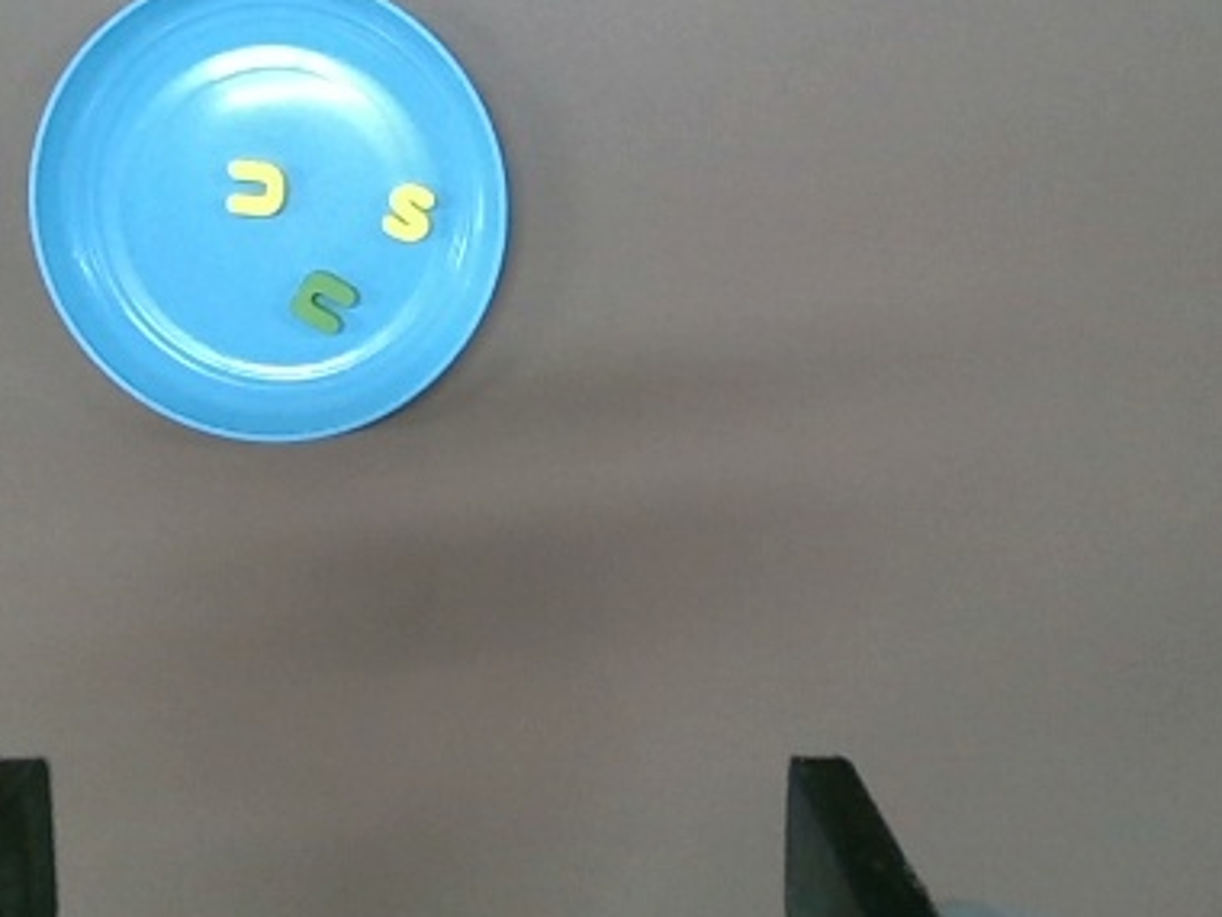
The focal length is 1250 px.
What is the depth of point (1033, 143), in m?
0.536
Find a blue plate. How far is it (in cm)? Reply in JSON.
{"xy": [268, 185], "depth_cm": 52.7}
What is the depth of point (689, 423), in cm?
55.5
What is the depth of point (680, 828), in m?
0.587
